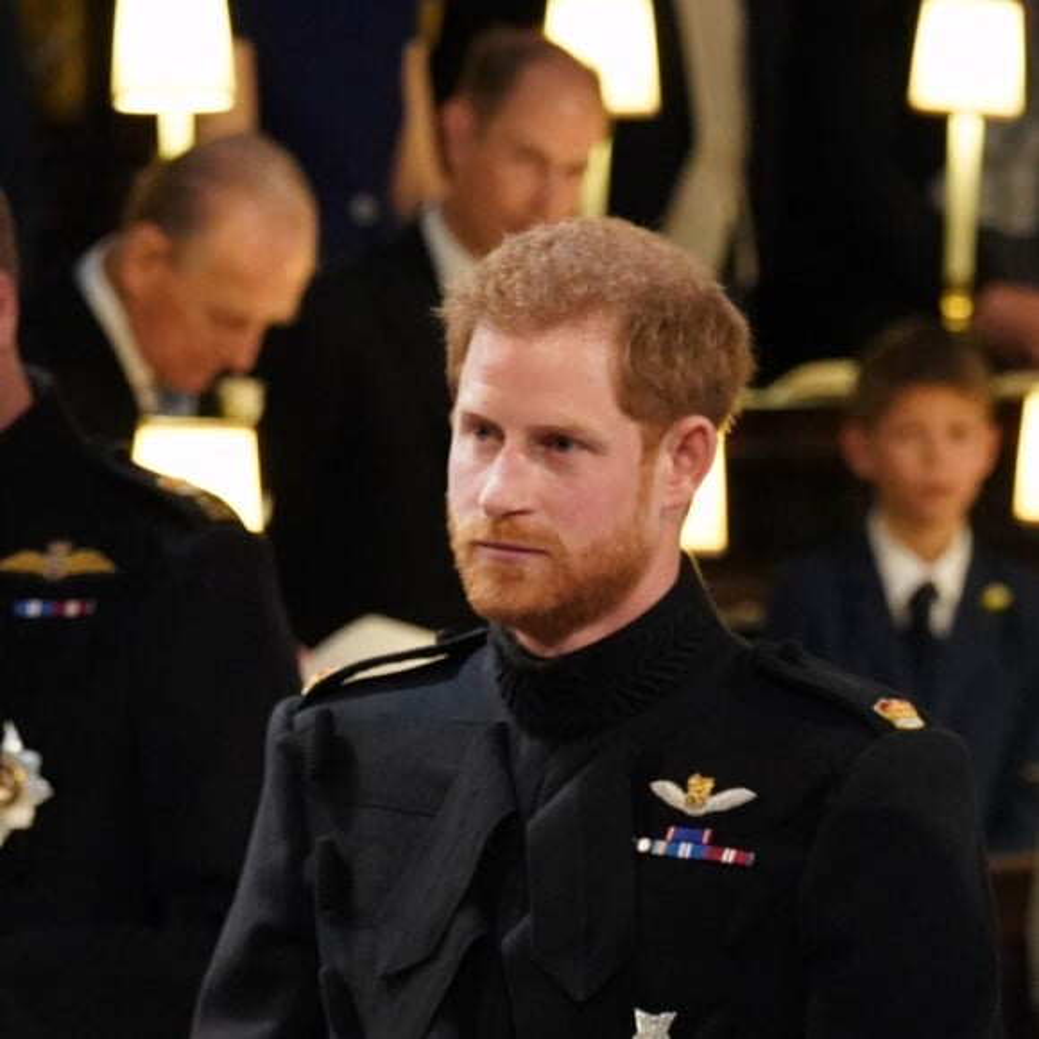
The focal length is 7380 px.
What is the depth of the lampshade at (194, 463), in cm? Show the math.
Edge pixels: (134, 434), (267, 513)
Actual span ≈ 24.3 cm
Apparent span = √((267 - 134)² + (513 - 434)²) = 155 px
Depth = focal length × actual span / apparent span = 7380 × 24.3 / 155 = 1157.0 cm
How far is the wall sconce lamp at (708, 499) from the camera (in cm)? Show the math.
Edge pixels: (720, 434), (720, 555)
Actual span ≈ 23.0 cm
Apparent span = 555 - 434 = 121 px
Depth = focal length × actual span / apparent span = 7380 × 23.0 / 121 = 1402.8 cm
